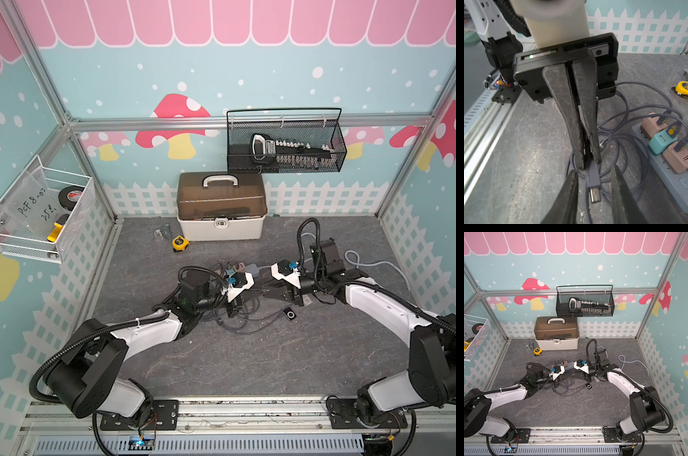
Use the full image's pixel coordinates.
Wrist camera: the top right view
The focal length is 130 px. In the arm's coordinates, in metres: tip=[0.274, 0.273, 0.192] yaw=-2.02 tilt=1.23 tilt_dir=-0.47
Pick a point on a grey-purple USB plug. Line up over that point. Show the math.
Grey-purple USB plug: at (593, 181)
Where the gripper would land: (593, 179)
Error right in the picture ≈ 0.000 m
Error up in the picture ≈ -0.004 m
Picture right, in the arm's axes = (cos(yaw), sin(yaw)) = (cos(-2.02), sin(-2.02)) = (-0.434, -0.901)
Picture up, in the arm's axes = (-sin(yaw), cos(yaw)) = (0.901, -0.434)
Move = error right * picture right + error up * picture up = 0.000 * (-0.434, -0.901) + (-0.004) * (0.901, -0.434) = (-0.004, 0.002) m
Target = tip + move = (0.274, 0.273) + (-0.004, 0.002) = (0.270, 0.275) m
Distance to move = sqrt((-0.004)^2 + 0.002^2) = 0.004 m
Lined up already (within 0.02 m)? 0.004 < 0.02, so yes
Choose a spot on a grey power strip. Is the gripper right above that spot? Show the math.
Grey power strip: at (674, 185)
Where the gripper would land: (593, 179)
Error right in the picture ≈ 0.156 m
Error up in the picture ≈ 0.035 m, ignoring height (the point only appears below the landing spot because of the viewpoint)
Picture right, in the arm's axes = (cos(yaw), sin(yaw)) = (cos(-2.02), sin(-2.02)) = (-0.434, -0.901)
Picture up, in the arm's axes = (-sin(yaw), cos(yaw)) = (0.901, -0.434)
Move = error right * picture right + error up * picture up = 0.156 * (-0.434, -0.901) + 0.035 * (0.901, -0.434) = (-0.036, -0.156) m
Target = tip + move = (0.274, 0.273) + (-0.036, -0.156) = (0.238, 0.117) m
Distance to move = sqrt((-0.036)^2 + (-0.156)^2) = 0.160 m
Lined up (within 0.02 m)? 0.160 >= 0.02, so no
